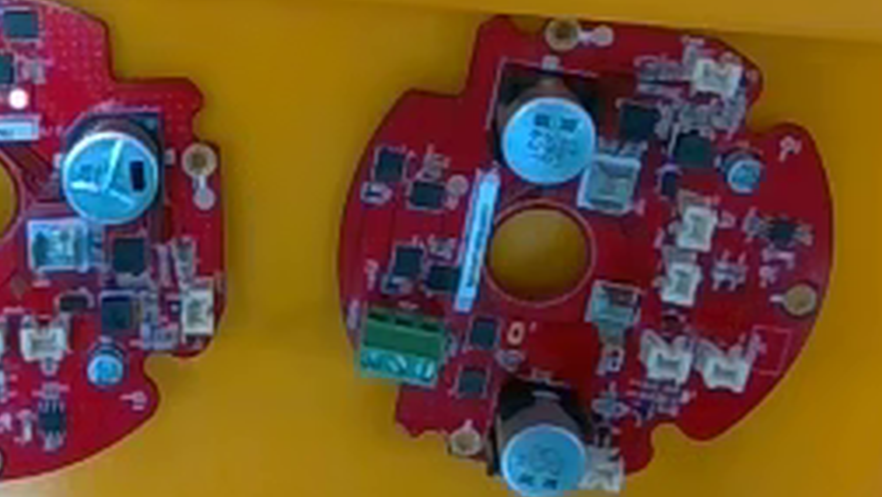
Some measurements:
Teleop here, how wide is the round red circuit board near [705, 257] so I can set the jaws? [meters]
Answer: 0.093 m
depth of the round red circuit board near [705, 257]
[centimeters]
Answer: 25.3 cm
